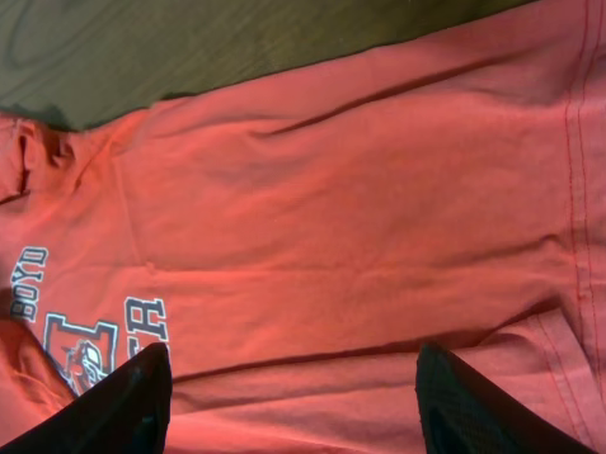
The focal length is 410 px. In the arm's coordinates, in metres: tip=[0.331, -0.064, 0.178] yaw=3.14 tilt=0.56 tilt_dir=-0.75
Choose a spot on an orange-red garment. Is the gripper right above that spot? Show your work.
Orange-red garment: at (352, 208)
Spot straight below the gripper: (415, 263)
Offset right in the image ≈ -0.042 m
Offset up in the image ≈ 0.035 m
Image right, in the arm's axes = (cos(yaw), sin(yaw)) = (cos(3.14), sin(3.14)) = (-1.000, 0.002)
Image up, in the arm's axes = (-sin(yaw), cos(yaw)) = (-0.002, -1.000)
Move = offset right × image right + offset up × image up = -0.042 × (-1.000, 0.002) + 0.035 × (-0.002, -1.000) = (0.042, -0.035) m
New position = tip + move = (0.331, -0.064) + (0.042, -0.035) = (0.373, -0.099) m
Length of the move = √(0.042² + (-0.035)²) = 0.055 m
Lined up (within 0.02 m)? 0.055 ≥ 0.02, so no
